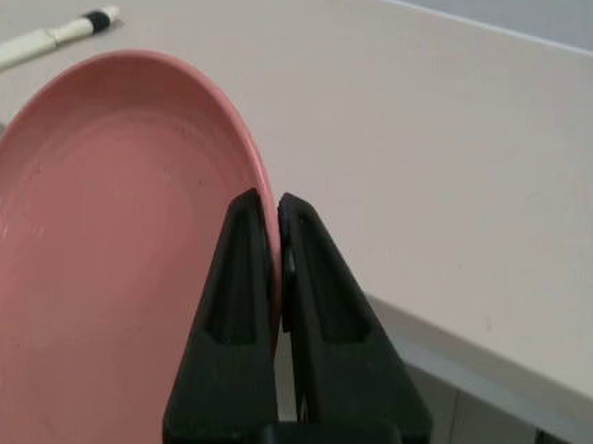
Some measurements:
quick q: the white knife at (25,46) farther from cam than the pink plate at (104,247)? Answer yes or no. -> yes
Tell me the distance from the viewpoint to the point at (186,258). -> Approximately 14.3 cm.
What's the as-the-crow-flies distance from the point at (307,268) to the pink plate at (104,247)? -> About 9.6 cm apart.
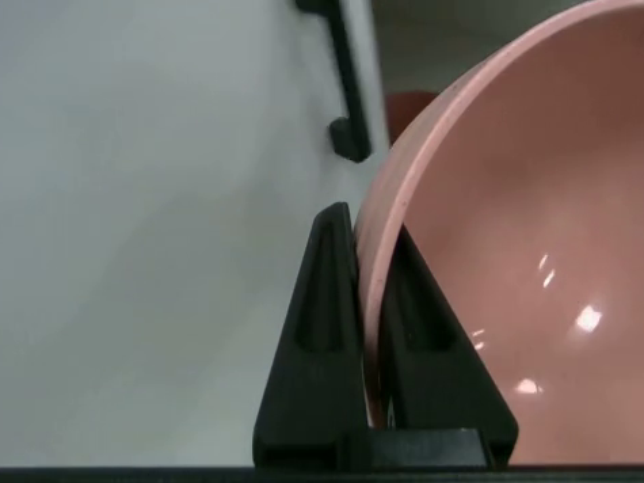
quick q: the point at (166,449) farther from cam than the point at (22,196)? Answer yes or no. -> yes
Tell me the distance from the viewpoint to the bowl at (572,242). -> Approximately 17.1 cm.
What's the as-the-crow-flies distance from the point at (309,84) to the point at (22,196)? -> About 14.1 cm apart.
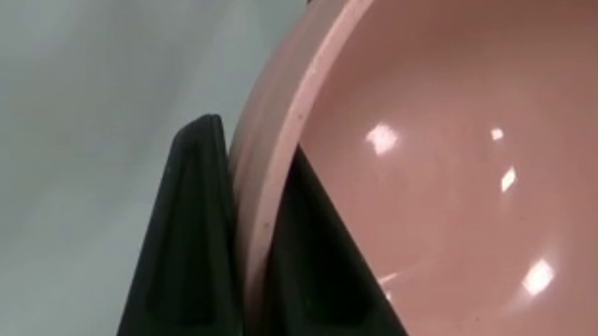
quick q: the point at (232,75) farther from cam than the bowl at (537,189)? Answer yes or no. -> yes
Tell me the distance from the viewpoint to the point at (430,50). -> Approximately 15.7 cm.
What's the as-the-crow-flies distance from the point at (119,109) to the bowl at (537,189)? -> About 13.9 cm apart.
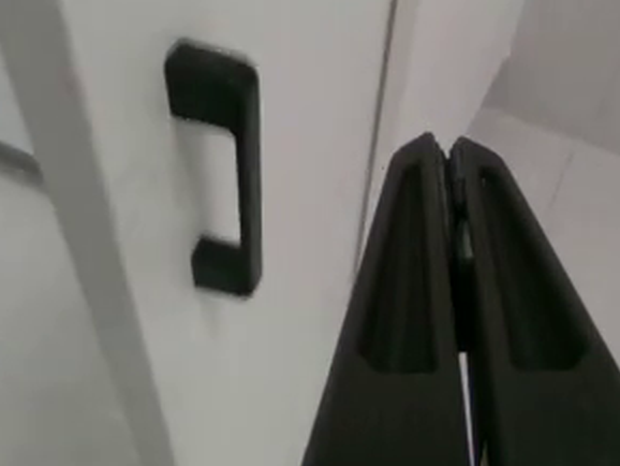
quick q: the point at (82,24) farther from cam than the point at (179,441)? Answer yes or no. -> no
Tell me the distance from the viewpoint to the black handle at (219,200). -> Approximately 25.0 cm.
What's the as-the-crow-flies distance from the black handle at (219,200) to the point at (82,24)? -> About 11.1 cm apart.
